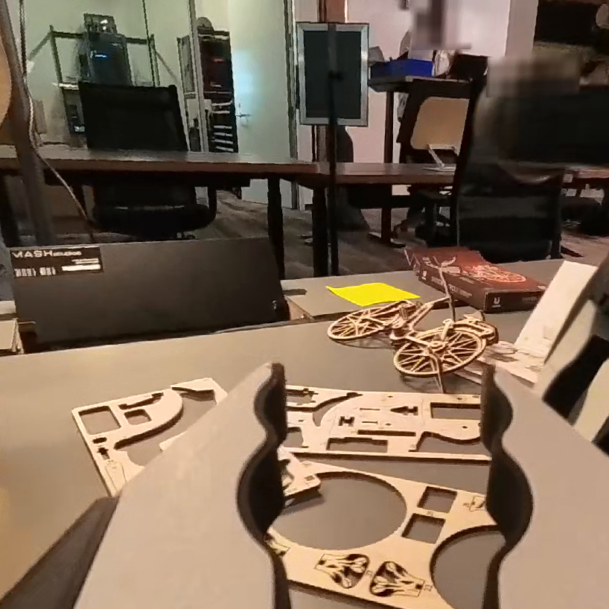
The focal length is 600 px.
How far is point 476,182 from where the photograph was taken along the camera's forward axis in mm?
2320

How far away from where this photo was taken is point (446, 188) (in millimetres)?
2522

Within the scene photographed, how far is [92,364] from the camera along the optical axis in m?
0.49

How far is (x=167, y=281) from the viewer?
0.65 metres

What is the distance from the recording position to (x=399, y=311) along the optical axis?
53.6 centimetres

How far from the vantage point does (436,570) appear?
0.765ft

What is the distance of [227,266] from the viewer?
675 millimetres

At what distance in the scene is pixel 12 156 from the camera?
226.9cm

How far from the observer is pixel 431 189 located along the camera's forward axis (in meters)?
2.58
